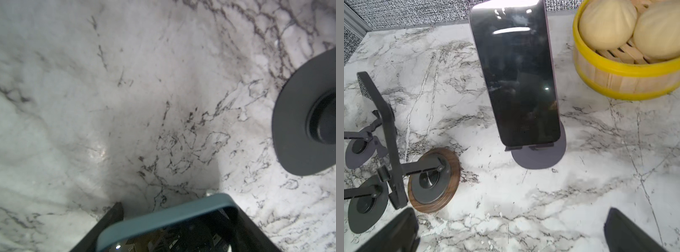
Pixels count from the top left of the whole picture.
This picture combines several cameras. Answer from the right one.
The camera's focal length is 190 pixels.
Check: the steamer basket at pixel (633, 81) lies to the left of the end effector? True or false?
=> false
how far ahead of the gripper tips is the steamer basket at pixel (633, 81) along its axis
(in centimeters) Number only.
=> 16.7
